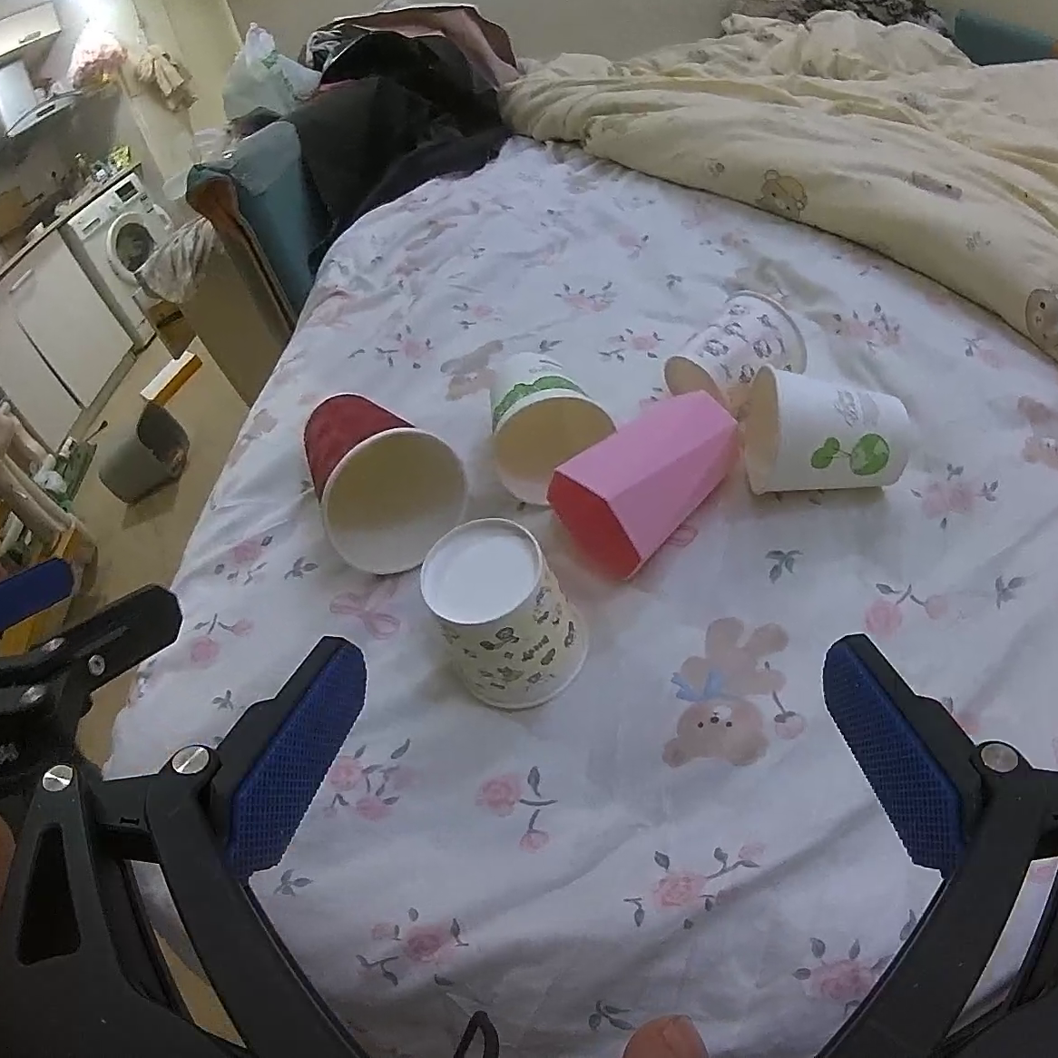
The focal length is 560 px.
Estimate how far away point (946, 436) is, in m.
0.299
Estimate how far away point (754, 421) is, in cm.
29.8
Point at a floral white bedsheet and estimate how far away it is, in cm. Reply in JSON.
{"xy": [1047, 576], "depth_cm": 22.2}
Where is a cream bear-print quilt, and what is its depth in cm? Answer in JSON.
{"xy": [1032, 187], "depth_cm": 38.4}
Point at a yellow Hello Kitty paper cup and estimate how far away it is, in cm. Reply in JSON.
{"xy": [513, 630], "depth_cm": 21.7}
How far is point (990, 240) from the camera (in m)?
0.325
